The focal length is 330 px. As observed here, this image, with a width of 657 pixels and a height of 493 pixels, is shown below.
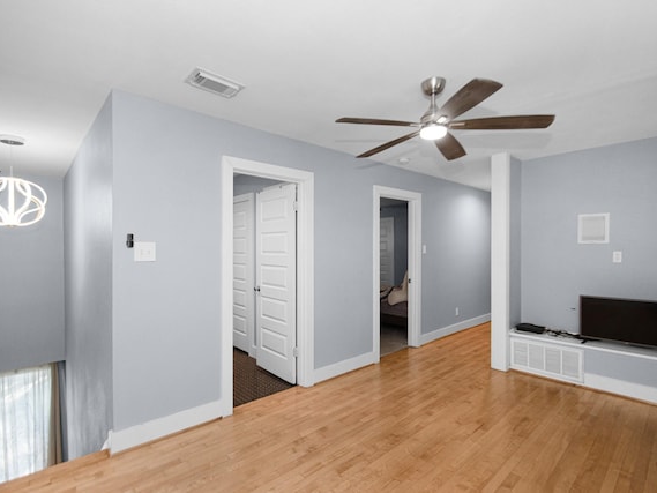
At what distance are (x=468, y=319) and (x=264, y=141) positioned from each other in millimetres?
4691

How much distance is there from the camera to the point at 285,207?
3689 mm

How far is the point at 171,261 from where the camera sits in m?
2.62

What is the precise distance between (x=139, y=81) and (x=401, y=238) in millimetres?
6323

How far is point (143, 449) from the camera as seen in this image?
240cm

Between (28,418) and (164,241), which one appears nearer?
(164,241)

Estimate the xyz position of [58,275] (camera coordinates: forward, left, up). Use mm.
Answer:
(5314, 4342, -463)

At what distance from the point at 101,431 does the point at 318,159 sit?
3158mm

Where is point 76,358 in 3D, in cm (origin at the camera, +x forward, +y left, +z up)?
(409, 311, -139)

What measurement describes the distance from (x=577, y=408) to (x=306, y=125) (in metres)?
3.61

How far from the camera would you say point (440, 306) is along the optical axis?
17.3ft

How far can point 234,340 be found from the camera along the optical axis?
5000mm

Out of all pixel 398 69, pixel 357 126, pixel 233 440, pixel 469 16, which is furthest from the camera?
pixel 357 126

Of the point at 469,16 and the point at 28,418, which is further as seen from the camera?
the point at 28,418

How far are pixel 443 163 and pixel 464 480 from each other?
3.54m

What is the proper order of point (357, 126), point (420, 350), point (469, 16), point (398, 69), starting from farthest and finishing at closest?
1. point (420, 350)
2. point (357, 126)
3. point (398, 69)
4. point (469, 16)

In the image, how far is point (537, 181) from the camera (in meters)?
4.27

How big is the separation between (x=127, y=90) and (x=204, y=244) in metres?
1.25

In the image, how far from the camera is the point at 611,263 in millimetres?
3752

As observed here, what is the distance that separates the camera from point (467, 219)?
5900 mm

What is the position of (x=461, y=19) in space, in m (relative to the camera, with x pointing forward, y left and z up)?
(1.66, -0.66, 1.13)

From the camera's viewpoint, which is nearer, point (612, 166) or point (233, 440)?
point (233, 440)

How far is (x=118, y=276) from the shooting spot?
2.38 metres
